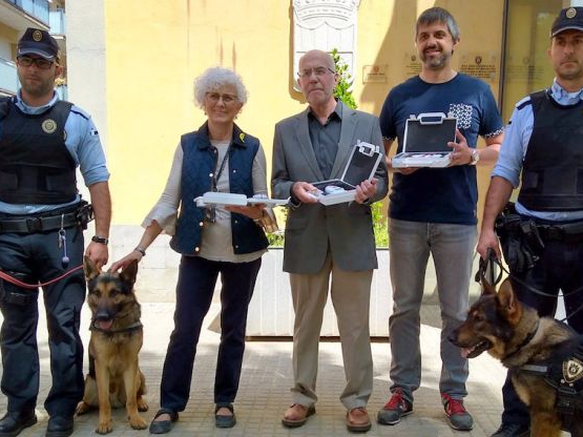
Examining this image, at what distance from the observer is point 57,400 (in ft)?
11.7

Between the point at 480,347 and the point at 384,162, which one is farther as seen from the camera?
the point at 384,162

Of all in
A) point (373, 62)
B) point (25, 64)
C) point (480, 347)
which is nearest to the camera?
point (480, 347)

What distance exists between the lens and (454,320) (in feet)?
11.6

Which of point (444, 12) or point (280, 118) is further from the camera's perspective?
point (280, 118)

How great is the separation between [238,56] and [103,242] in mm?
4047

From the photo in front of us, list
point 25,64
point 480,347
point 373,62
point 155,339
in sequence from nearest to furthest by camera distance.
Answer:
point 480,347 → point 25,64 → point 155,339 → point 373,62

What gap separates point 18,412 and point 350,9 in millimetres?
5423

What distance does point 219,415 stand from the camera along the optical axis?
12.0ft

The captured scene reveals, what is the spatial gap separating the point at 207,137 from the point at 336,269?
1204mm

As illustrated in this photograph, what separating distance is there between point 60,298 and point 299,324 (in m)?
1.53

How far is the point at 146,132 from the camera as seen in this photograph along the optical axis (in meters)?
6.99

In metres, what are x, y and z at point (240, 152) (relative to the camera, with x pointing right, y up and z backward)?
(-0.33, 0.43, -3.52)

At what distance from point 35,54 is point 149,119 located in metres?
3.65

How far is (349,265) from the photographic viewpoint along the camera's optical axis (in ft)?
11.0

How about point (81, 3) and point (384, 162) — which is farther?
point (81, 3)

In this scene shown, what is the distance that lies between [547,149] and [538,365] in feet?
3.83

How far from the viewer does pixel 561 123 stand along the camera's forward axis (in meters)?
2.87

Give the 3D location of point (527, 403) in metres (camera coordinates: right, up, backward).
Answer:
(1.21, -0.95, -2.68)

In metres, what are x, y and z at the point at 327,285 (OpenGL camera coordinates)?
(0.24, -0.44, -3.54)

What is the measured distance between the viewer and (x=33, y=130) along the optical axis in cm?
339

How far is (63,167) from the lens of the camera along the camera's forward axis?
347 centimetres

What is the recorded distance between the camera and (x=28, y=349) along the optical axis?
355 centimetres
